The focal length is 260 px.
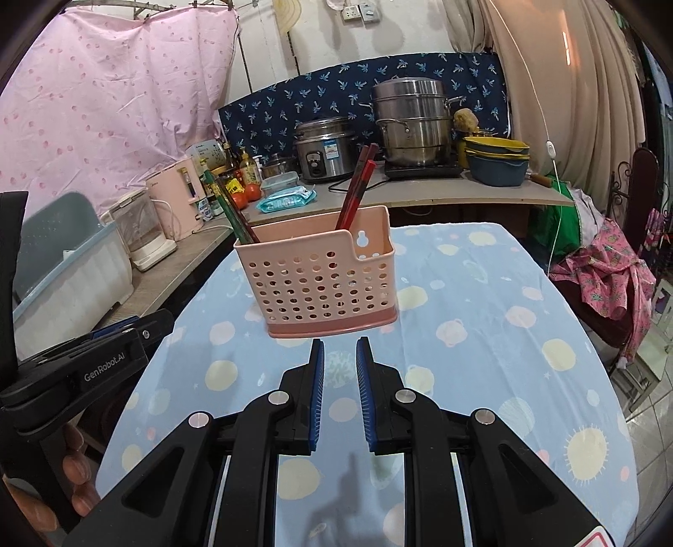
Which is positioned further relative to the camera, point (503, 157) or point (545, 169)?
point (545, 169)

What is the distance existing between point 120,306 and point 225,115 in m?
1.158

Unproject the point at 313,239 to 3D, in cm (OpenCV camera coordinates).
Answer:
(-2.6, -4.6, 27.3)

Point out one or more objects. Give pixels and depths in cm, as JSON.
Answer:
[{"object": "holder", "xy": [320, 278], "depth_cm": 30.7}]

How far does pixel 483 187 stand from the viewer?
0.693 metres

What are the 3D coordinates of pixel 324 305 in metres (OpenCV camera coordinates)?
(-0.017, 0.029, 0.329)

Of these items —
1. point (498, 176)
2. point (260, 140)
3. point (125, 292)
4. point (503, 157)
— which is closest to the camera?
point (125, 292)

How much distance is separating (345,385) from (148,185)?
81.5 centimetres

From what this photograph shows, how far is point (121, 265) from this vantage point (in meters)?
0.438

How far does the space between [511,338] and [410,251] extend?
0.266 metres

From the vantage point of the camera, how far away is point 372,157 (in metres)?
0.237

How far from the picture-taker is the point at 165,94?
2.410 ft

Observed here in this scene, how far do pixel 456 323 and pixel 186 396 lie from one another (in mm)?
379

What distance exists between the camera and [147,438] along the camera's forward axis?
0.752ft

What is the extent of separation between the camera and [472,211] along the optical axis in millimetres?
749

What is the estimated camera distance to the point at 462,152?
85.1 cm

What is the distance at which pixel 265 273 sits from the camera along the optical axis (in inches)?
11.87

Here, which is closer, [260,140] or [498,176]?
[498,176]
